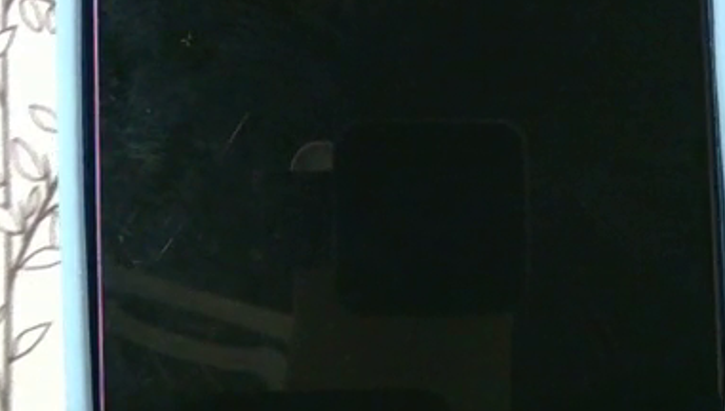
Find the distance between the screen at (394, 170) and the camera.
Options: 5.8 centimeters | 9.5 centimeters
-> 9.5 centimeters
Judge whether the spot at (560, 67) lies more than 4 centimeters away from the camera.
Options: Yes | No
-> Yes
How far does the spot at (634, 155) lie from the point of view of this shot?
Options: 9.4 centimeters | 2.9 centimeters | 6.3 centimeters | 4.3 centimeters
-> 9.4 centimeters
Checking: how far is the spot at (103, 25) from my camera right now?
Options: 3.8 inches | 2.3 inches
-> 3.8 inches
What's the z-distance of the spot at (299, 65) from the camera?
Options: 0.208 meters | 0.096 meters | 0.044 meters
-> 0.096 meters
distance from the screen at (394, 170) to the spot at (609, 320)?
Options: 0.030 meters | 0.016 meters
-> 0.030 meters
